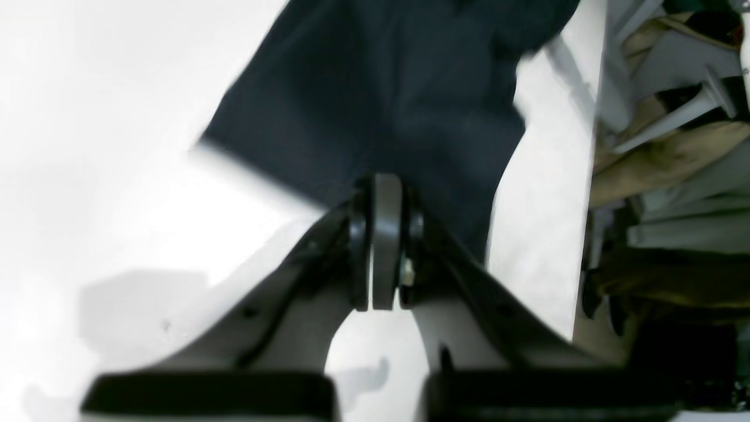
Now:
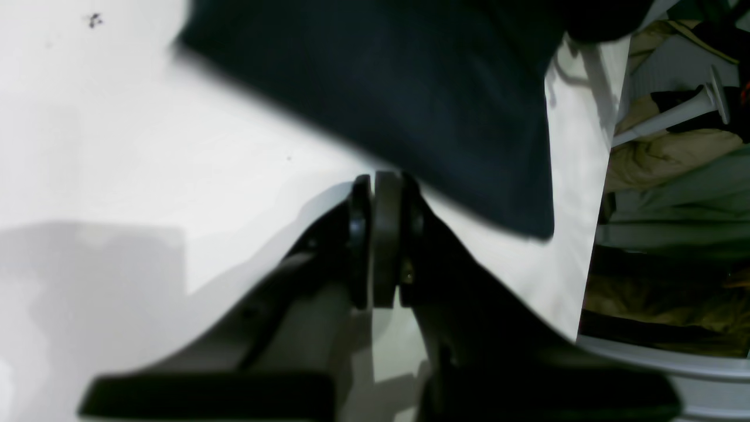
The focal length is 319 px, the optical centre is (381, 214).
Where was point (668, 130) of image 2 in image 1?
[678, 129]
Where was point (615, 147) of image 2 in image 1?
[628, 151]
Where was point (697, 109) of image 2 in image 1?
[701, 107]
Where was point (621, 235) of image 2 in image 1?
[656, 234]
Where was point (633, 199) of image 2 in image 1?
[660, 197]
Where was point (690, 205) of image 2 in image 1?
[720, 195]
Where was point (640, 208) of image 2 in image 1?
[669, 205]
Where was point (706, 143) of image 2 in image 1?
[721, 137]
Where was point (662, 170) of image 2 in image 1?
[680, 168]
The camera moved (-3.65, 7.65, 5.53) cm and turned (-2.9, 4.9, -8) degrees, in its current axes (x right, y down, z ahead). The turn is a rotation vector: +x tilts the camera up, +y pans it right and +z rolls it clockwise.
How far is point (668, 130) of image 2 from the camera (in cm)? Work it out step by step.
Same point in image 1: (678, 129)
Lens distortion: small
Without the rotation = (678, 129) rotated by (2.9, -4.9, 8) degrees = (643, 156)
Shift in y = 156 - 130 = 26 px
Pixels from centre = 156 - 214 = -58 px
Depth = (focal length * move down - pixels from centre * move ahead) / shift = (319 * 7.65 - (-58) * 5.53) / 26 = (2440.35 - (-320.74)) / 26 = 2761.09 / 26 = 106.2 cm
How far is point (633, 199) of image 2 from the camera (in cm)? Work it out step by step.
Same point in image 1: (660, 197)
Lens distortion: small
Without the rotation = (660, 197) rotated by (2.9, -4.9, 8) degrees = (616, 217)
Shift in y = 217 - 199 = 18 px
Pixels from centre = 217 - 214 = 3 px
Depth = (focal length * move down - pixels from centre * move ahead) / shift = (319 * 7.65 - 3 * 5.53) / 18 = (2440.35 - 16.59) / 18 = 2423.76 / 18 = 134.7 cm
